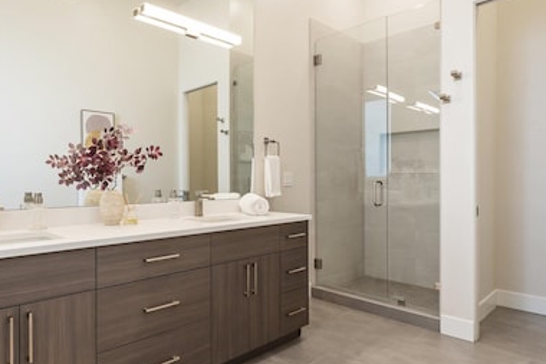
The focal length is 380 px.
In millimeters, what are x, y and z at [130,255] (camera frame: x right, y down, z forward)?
(-678, 345, 1698)

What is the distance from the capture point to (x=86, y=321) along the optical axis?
1.53 m

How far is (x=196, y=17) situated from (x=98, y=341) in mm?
2264

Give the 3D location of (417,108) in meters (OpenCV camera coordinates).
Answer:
(1.24, -0.65, 3.60)

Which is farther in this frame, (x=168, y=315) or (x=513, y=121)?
(x=513, y=121)

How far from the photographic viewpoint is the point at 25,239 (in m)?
1.67

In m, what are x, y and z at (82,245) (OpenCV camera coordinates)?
(-0.82, 0.27, 1.52)

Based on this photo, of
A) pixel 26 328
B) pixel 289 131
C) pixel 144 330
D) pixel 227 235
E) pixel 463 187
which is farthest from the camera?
pixel 289 131

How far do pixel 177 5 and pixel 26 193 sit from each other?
166 centimetres

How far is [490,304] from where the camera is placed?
3659mm

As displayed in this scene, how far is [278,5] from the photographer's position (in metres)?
3.44

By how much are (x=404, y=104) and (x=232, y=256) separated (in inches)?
92.4

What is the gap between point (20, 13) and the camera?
6.13ft

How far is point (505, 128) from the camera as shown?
3.76 m

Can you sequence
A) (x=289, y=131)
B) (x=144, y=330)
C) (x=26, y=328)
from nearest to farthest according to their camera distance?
(x=26, y=328), (x=144, y=330), (x=289, y=131)

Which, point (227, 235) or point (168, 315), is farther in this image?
point (227, 235)

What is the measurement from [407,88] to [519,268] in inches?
73.8

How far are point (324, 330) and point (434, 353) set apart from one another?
0.75 meters

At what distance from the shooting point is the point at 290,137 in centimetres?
357

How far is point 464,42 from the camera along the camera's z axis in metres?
2.95

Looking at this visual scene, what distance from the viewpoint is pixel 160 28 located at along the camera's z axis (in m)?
2.55

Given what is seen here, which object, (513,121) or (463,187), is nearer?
(463,187)

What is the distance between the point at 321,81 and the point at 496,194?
191 cm
